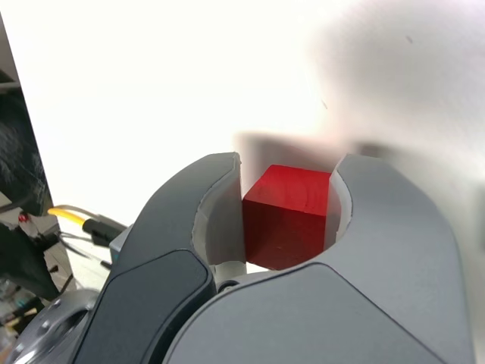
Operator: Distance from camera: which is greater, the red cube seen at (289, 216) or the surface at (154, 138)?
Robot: surface at (154, 138)
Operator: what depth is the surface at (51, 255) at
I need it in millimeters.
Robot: 2057
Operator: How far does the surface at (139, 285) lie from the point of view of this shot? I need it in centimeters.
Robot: 6.8
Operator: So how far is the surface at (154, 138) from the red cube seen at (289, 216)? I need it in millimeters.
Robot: 123
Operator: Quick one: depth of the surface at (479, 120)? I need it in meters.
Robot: 0.123
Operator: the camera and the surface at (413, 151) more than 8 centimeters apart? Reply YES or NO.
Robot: YES.
